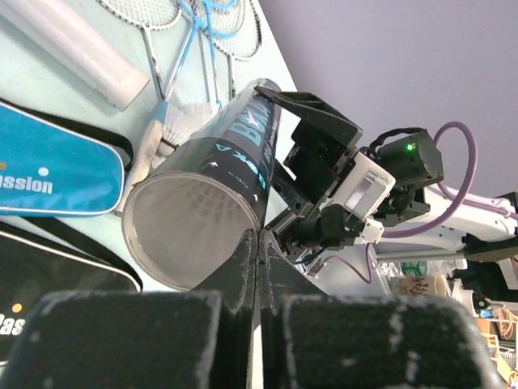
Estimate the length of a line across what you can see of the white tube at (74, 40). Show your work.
Physical size ≈ 6.1 cm
Edges: (58, 60), (87, 24)
Size in the image = √((87 − 58)² + (60 − 24)²) = 46 px
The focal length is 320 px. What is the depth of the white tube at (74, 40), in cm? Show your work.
Depth = focal length × physical size / size in the image = 320 × 6.1 / 46 = 42.4 cm
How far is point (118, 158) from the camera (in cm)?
44.2
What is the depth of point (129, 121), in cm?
49.2
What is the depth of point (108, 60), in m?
0.426
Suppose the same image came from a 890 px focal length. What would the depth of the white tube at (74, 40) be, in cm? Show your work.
Depth = focal length × physical size / size in the image = 890 × 6.1 / 46 = 118.0 cm
